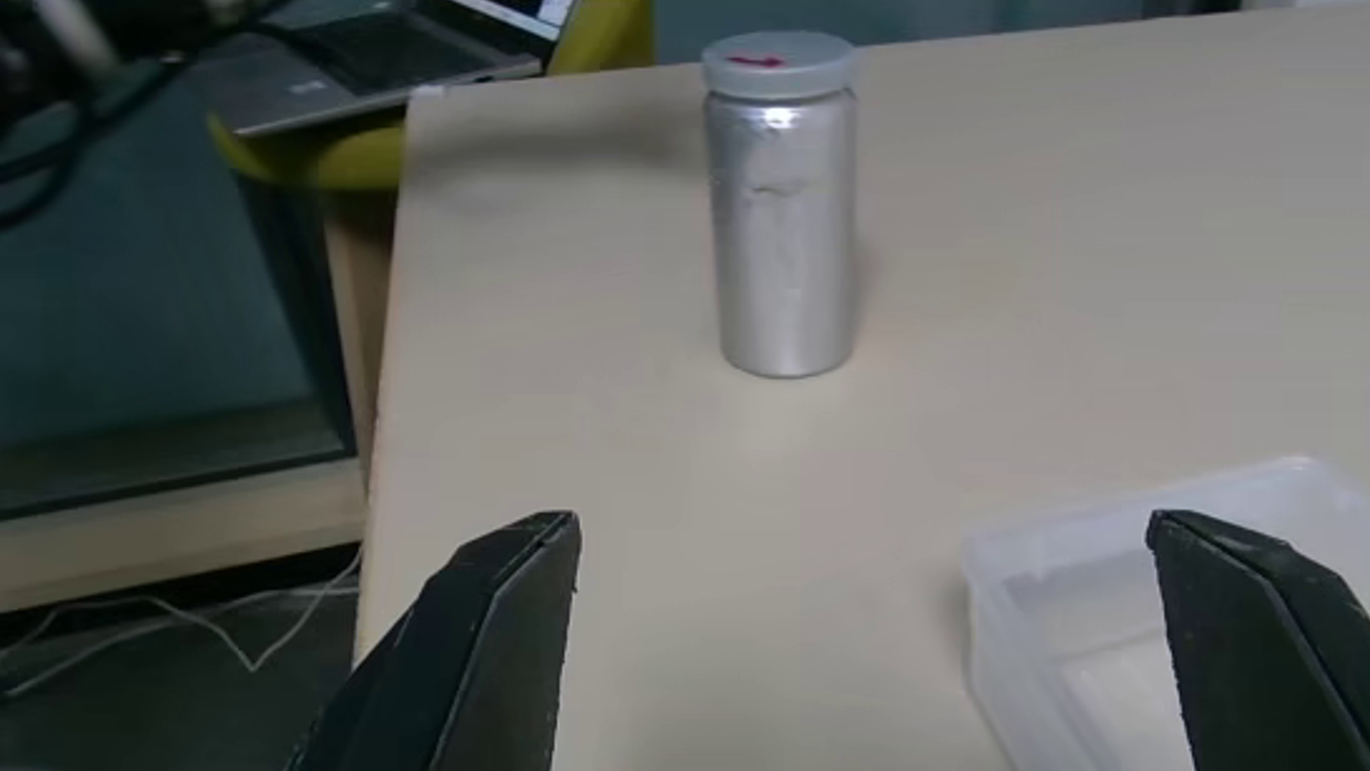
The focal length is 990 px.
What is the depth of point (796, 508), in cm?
30.4
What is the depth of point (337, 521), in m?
1.445
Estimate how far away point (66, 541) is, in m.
1.400
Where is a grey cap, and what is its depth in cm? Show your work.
Position in the image: (781, 64)
Opposite edges: (703, 65), (854, 65)
Apparent size = 854 - 703 = 151 px
Real size ≈ 5.0 cm
Depth = focal length · real size / apparent size = 990 · 5.0 / 151 = 32.8 cm
